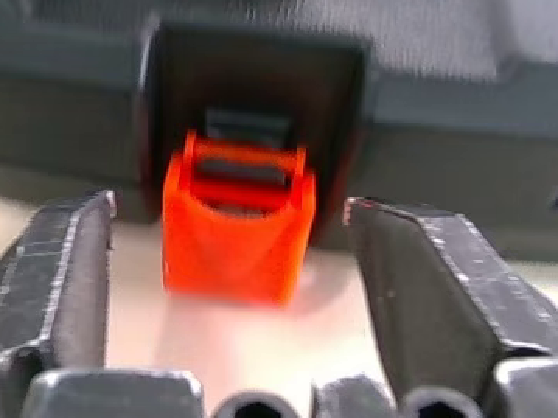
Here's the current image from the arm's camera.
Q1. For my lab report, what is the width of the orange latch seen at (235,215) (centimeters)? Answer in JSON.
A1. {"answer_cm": 2.8}

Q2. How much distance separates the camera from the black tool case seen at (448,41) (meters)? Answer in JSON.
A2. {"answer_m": 0.103}

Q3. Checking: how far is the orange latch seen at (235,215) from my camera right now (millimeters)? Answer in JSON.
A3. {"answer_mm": 120}

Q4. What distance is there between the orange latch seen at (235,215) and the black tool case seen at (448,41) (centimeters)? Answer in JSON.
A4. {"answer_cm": 4.9}

